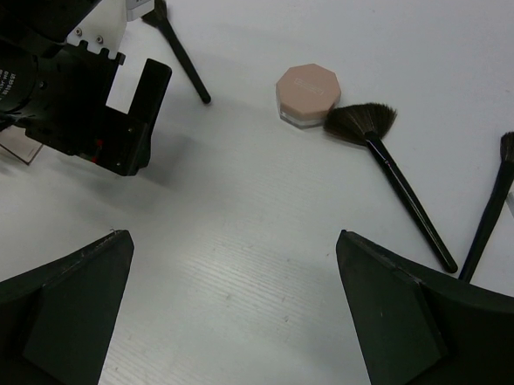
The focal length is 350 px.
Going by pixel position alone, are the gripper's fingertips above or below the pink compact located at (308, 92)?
In the 2D image, the gripper's fingertips are below the pink compact located at (308, 92).

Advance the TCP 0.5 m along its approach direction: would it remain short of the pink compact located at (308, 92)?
no

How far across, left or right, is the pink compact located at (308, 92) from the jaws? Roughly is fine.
Maybe 8 cm right.

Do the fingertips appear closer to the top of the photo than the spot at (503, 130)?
No.

